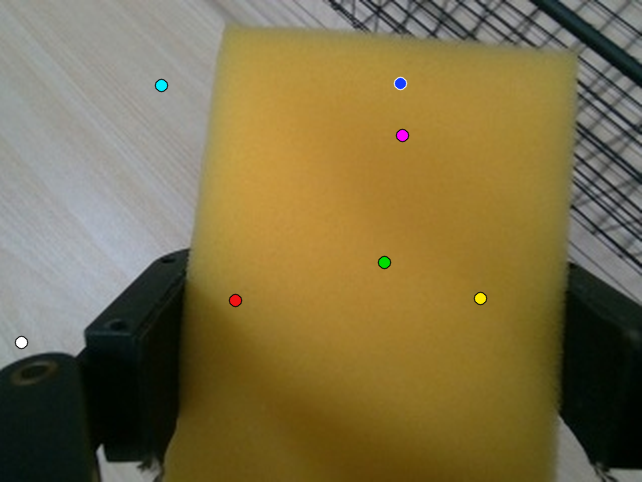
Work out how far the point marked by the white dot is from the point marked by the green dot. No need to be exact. 19 cm
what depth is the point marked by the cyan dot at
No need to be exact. 20 cm
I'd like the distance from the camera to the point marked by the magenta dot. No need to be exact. 7 cm
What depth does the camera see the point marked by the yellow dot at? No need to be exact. 7 cm
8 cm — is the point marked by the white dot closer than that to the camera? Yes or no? no
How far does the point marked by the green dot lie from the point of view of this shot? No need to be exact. 7 cm
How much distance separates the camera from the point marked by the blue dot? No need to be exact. 7 cm
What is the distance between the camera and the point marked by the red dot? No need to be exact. 7 cm
